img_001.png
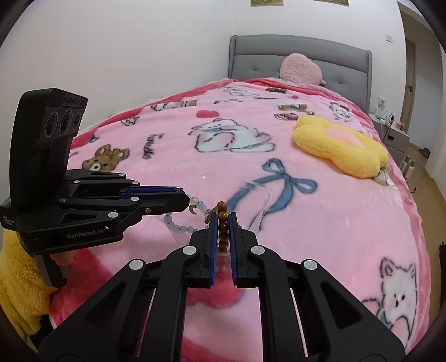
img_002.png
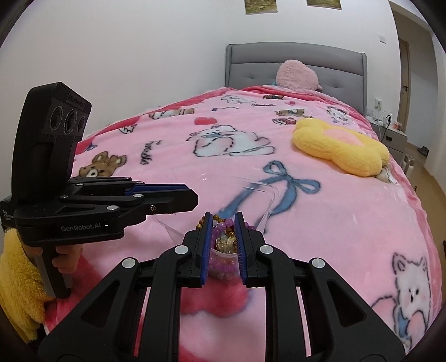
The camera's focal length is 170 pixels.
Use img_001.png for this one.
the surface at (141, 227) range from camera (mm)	222
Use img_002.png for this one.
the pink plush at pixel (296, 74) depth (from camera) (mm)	1248
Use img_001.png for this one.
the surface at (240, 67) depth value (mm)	1648
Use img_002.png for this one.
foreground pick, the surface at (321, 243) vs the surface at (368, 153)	surface at (321, 243)
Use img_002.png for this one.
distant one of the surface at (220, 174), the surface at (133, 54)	surface at (133, 54)
